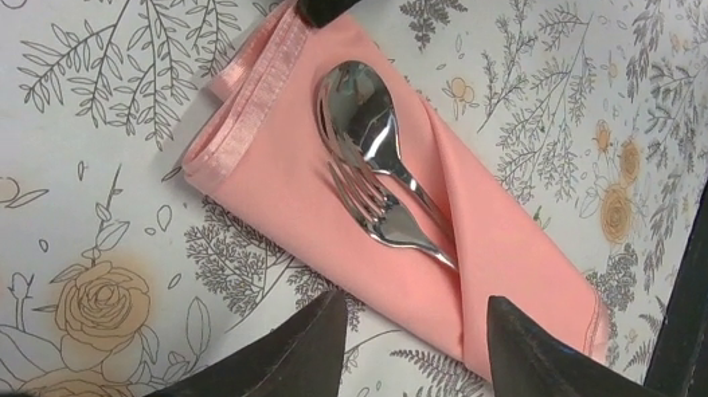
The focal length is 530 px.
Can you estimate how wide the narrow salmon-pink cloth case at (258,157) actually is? About 8.3cm across.
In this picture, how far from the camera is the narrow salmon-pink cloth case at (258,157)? Somewhere near 18.0cm.
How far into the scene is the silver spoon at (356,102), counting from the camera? I'd estimate 20.7cm.
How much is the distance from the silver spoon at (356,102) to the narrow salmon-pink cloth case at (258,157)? About 4.8cm.
